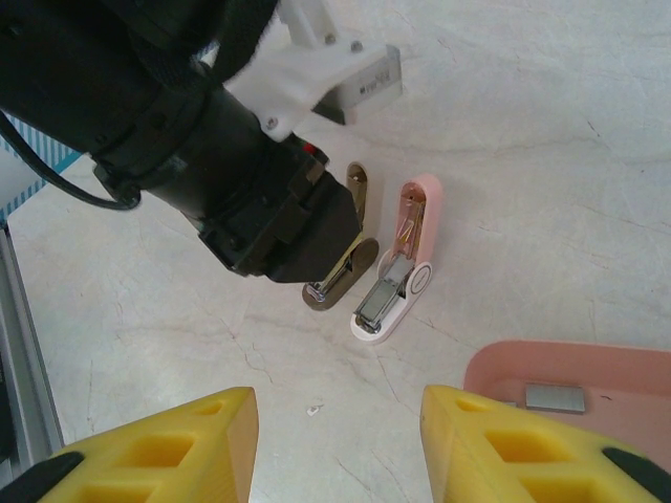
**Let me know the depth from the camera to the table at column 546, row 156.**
301 mm, roughly.

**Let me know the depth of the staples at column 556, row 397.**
211 mm, roughly.

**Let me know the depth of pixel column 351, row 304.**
293 mm, roughly.

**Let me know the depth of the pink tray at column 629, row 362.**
184 mm, roughly.

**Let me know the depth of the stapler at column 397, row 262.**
273 mm, roughly.

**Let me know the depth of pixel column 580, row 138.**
299 mm, roughly.

